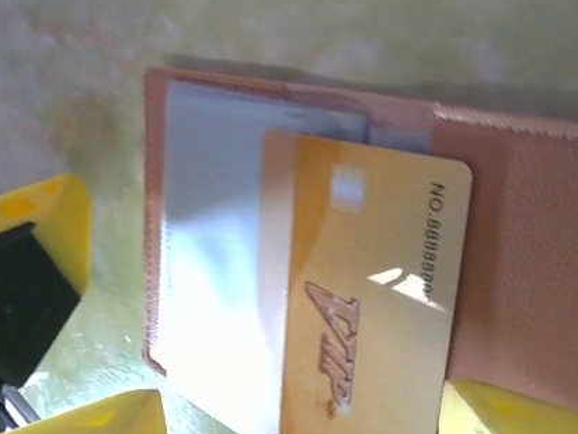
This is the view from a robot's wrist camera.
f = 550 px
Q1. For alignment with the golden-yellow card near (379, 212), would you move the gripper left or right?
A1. right

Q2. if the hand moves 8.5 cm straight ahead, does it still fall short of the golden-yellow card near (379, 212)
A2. no

